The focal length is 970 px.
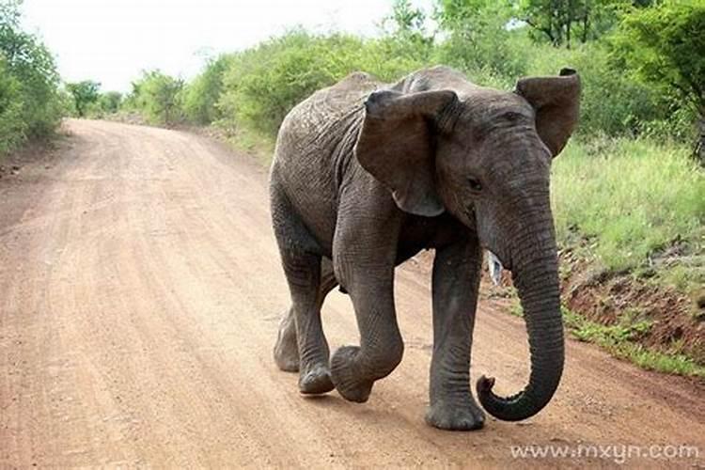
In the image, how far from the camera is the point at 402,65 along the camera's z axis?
20484mm

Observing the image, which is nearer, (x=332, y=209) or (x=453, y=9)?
(x=332, y=209)

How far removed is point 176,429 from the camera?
5871mm

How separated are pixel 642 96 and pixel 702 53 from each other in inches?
191

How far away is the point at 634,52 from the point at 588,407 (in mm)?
8085

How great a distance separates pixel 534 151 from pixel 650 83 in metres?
9.06

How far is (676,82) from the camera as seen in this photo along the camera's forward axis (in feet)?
41.5

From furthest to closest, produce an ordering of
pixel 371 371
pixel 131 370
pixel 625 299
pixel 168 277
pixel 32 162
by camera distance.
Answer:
pixel 32 162
pixel 168 277
pixel 625 299
pixel 131 370
pixel 371 371

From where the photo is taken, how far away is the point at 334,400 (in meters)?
6.39

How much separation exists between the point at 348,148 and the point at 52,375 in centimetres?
291

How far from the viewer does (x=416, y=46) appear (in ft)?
82.6

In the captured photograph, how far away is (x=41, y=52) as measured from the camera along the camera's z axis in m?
26.1

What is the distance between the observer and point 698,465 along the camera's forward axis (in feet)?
17.0

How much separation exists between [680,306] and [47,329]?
540cm

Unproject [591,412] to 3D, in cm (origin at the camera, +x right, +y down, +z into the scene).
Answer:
(153, 113, 616)

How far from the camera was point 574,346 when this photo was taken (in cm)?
795

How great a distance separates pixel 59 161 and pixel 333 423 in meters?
19.7

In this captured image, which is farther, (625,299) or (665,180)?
(665,180)

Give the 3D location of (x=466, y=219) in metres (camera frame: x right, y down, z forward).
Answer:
(0.61, -0.08, 5.18)

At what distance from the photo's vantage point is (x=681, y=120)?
49.0 feet

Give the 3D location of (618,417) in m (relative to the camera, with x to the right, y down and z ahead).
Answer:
(1.67, 1.14, 6.03)

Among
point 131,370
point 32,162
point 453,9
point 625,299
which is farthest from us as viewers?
point 453,9

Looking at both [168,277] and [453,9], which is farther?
[453,9]
